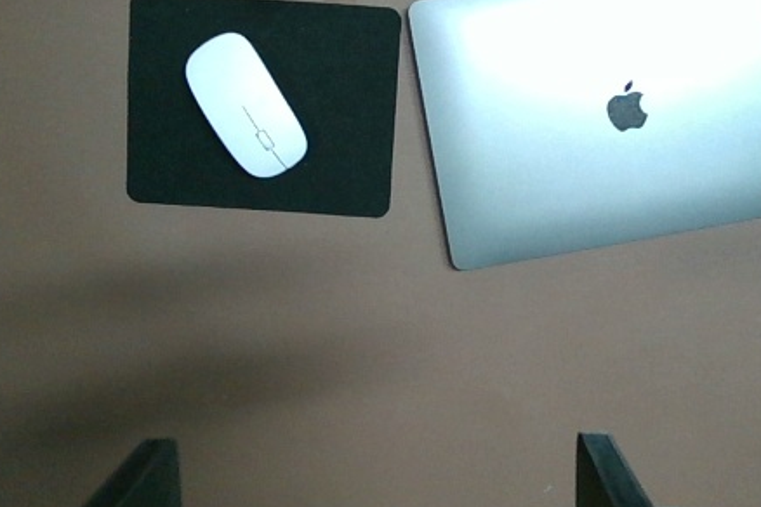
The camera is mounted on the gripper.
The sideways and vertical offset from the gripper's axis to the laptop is 6.3 inches to the right and 4.0 inches up.
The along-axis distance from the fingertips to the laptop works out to 14.3 inches.
